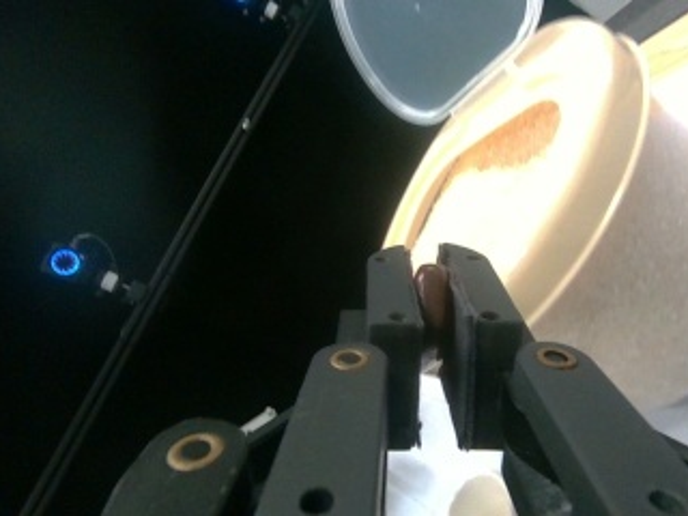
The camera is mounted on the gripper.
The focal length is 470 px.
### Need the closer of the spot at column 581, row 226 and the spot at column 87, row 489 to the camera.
the spot at column 581, row 226

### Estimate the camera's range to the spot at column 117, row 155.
117.8 centimetres

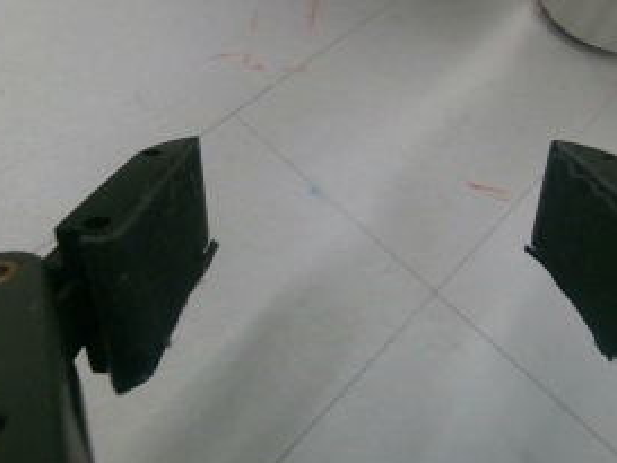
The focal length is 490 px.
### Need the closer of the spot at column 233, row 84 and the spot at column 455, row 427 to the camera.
the spot at column 455, row 427

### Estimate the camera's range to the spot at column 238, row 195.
16.0 centimetres

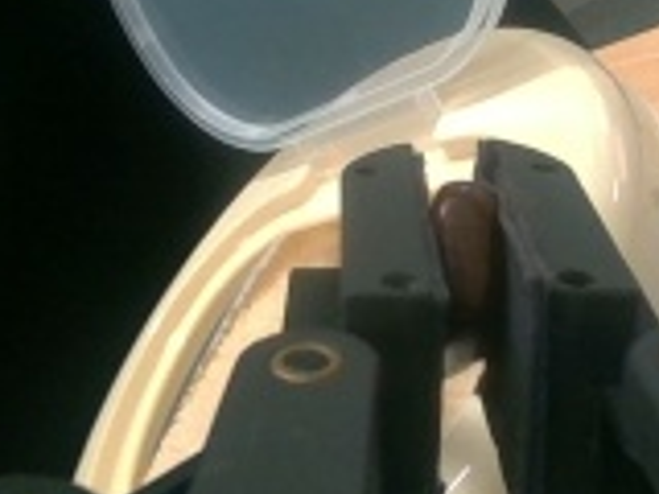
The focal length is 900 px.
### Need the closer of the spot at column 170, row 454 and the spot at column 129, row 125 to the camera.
the spot at column 170, row 454

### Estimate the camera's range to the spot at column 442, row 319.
8.1 centimetres

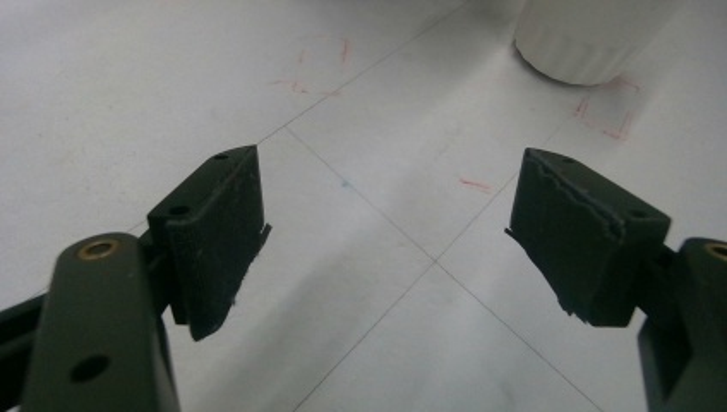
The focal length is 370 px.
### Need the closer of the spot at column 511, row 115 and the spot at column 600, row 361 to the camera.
the spot at column 600, row 361

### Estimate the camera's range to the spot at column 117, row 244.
7.4 centimetres

